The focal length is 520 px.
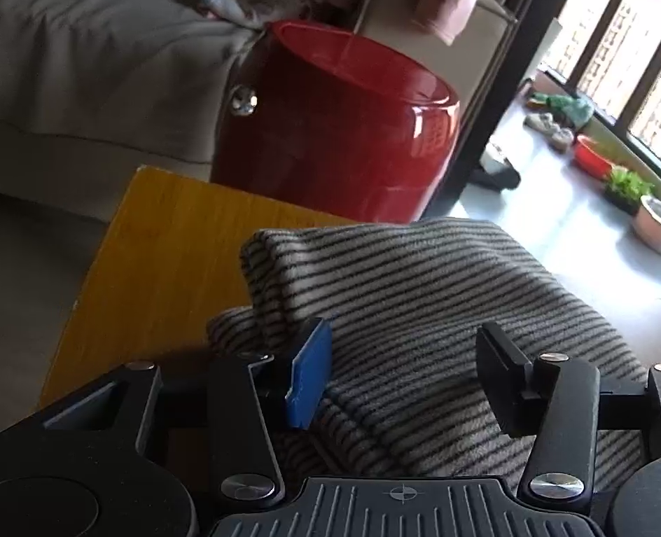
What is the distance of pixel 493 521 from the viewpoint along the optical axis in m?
0.058

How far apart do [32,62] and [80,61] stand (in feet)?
0.284

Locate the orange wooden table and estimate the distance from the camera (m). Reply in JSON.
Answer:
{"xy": [154, 250], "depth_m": 0.245}

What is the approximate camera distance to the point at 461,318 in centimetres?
16.1

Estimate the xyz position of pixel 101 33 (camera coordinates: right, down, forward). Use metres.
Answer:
(-0.354, -0.334, 0.675)

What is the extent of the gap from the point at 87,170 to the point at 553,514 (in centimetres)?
89.7

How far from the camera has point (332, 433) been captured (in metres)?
0.131

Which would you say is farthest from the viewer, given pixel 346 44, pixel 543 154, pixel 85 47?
pixel 543 154

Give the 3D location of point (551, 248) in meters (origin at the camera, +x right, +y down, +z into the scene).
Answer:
(0.727, -0.056, 1.632)

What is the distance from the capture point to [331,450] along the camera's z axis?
13.1cm

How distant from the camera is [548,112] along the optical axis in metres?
2.929

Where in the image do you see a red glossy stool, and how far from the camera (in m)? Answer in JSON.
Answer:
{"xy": [336, 130], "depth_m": 0.476}

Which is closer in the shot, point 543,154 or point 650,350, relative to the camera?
point 650,350

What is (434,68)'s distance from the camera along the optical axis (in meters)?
0.752

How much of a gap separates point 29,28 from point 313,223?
2.147 feet

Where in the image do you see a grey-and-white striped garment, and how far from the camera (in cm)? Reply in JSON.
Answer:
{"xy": [419, 285], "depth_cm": 16.5}

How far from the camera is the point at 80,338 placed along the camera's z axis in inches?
7.53

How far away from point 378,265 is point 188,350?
9.2 centimetres

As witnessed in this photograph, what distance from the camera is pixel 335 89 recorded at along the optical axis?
0.456 meters

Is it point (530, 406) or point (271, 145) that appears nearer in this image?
point (530, 406)
